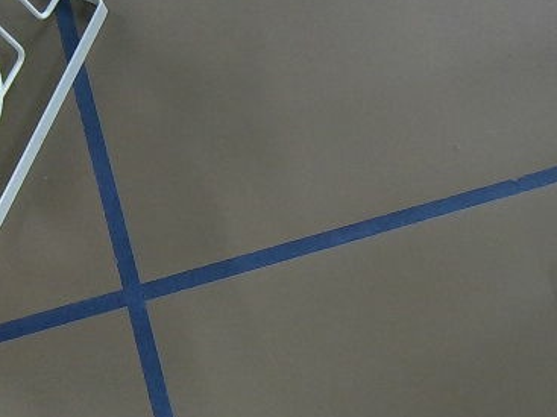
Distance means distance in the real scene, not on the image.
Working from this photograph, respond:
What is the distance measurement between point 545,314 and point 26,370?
11.59 inches

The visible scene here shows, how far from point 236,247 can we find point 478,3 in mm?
218

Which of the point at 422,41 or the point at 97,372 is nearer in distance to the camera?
the point at 97,372

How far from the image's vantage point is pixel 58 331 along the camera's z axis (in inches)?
15.80

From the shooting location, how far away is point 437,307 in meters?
0.406

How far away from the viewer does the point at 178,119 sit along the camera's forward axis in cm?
42.4

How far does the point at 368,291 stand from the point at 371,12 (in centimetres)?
17.4

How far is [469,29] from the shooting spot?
437mm

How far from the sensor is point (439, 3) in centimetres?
44.0

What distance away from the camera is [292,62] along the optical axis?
1.416 ft

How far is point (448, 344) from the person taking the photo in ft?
1.318

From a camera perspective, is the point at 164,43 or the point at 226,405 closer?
the point at 226,405

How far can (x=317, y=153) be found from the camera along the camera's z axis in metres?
0.422

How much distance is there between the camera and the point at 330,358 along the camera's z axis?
400 millimetres

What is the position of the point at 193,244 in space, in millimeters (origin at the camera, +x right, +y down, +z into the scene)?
(-48, 21, 411)

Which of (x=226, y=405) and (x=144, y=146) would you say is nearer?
(x=226, y=405)

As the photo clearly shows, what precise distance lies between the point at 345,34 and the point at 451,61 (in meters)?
0.069

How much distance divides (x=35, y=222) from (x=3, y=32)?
11.1 centimetres

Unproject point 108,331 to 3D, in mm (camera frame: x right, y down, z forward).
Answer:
(-94, 68, 402)

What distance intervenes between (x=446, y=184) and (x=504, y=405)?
0.133 metres

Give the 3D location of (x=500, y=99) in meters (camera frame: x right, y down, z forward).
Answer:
(0.138, -0.068, 0.429)
